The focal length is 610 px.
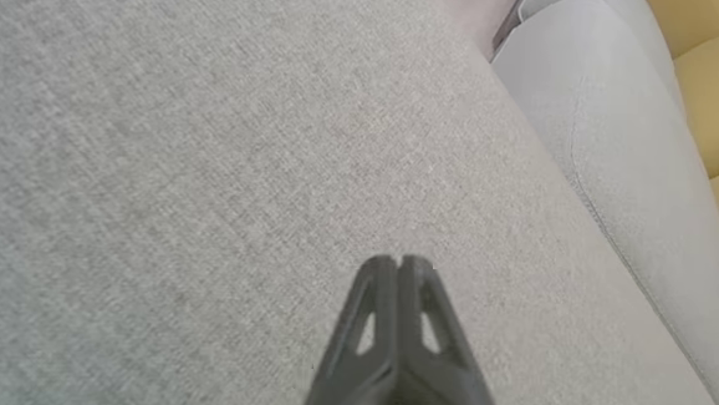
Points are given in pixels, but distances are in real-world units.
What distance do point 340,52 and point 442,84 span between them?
0.08 m

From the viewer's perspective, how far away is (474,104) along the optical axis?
1.075 feet

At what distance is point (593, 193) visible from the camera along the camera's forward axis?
617 millimetres

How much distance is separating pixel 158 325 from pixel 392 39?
0.616 ft

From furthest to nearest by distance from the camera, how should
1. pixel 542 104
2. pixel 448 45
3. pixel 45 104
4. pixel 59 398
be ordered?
pixel 542 104 > pixel 448 45 > pixel 45 104 > pixel 59 398

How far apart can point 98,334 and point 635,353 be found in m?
0.30

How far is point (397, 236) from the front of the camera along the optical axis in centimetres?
21.0

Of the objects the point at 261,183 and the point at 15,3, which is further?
the point at 261,183

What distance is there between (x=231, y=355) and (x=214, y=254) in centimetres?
2.6

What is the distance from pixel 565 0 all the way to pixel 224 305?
58.87 inches

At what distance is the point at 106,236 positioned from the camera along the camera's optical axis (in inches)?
5.38

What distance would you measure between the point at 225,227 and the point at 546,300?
0.17m

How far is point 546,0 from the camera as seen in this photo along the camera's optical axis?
5.458ft

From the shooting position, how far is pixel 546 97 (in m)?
0.81

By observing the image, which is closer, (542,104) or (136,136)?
(136,136)

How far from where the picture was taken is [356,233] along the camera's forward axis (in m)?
0.20

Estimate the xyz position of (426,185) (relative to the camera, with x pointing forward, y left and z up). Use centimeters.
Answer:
(24.0, -2.6, 0.7)

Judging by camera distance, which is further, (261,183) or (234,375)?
(261,183)

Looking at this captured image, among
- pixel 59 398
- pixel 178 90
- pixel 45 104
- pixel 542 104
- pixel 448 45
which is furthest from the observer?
pixel 542 104

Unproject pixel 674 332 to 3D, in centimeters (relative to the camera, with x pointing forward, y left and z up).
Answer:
(63.5, -34.2, -14.0)

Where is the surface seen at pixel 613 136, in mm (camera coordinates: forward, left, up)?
(745, -317, 82)

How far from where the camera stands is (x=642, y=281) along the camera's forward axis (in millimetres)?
628

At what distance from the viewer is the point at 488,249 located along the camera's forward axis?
0.25 meters
